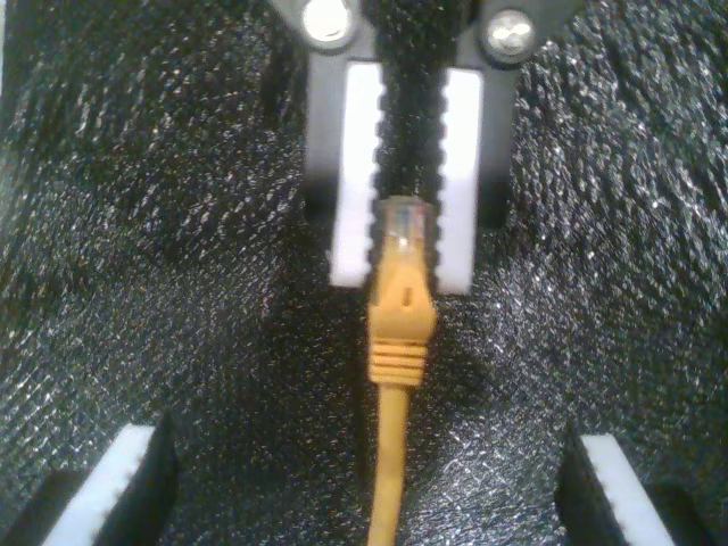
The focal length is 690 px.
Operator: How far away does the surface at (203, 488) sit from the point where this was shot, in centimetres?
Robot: It's roughly 39.8 centimetres from the lens.
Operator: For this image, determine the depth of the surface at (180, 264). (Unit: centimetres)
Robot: Approximately 42.1 centimetres.
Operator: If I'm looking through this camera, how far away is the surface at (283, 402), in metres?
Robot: It's 0.405 metres away.
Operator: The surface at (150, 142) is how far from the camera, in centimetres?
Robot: About 43.4 centimetres from the camera.
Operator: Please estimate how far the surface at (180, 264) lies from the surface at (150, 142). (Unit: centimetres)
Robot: Estimated: 8.0 centimetres.
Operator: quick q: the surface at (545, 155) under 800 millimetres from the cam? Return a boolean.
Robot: True
